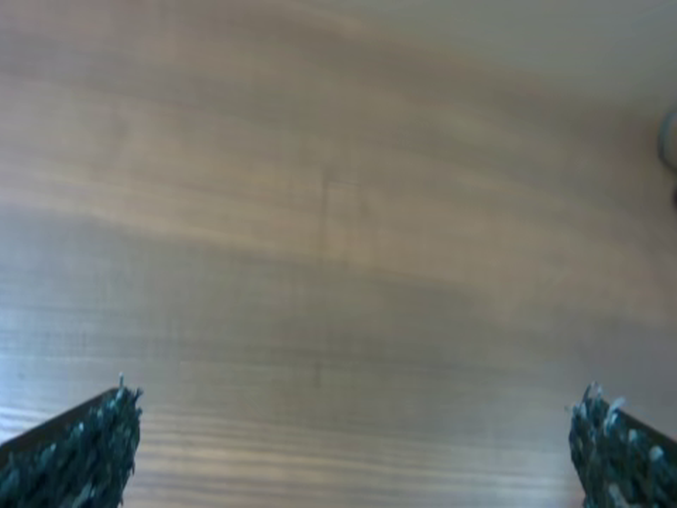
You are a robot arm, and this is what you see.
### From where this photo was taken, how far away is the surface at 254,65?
0.450 m

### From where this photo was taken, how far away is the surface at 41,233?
0.295 m

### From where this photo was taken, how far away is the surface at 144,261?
0.305 m

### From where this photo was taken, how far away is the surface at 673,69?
0.625 m

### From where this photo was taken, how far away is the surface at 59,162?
0.327 m

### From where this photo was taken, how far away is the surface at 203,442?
0.256 m

